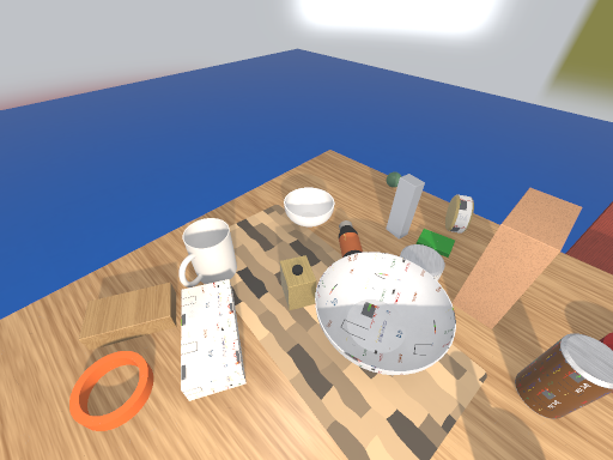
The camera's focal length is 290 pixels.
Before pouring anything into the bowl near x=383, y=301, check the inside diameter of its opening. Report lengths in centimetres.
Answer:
21.1
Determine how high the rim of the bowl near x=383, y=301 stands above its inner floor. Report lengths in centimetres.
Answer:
6.8
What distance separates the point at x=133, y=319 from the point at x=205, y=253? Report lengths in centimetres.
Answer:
15.1
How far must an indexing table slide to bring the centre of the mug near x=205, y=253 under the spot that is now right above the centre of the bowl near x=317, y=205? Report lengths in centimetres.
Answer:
24.6
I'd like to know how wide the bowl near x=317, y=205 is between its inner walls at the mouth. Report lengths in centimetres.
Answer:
11.2
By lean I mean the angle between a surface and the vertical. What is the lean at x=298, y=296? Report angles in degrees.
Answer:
0
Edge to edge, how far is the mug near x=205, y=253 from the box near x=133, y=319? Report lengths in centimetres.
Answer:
2.4
